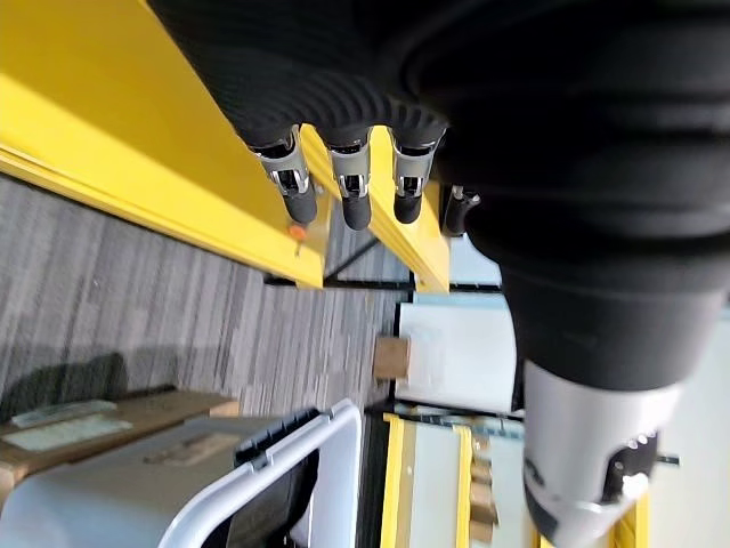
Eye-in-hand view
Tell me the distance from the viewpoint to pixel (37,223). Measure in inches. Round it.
Maybe 22in.
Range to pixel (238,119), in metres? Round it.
It's 0.09m away.
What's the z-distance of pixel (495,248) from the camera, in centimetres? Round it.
Somewhere near 6cm.
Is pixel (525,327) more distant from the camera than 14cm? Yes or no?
no
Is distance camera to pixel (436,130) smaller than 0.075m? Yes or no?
no
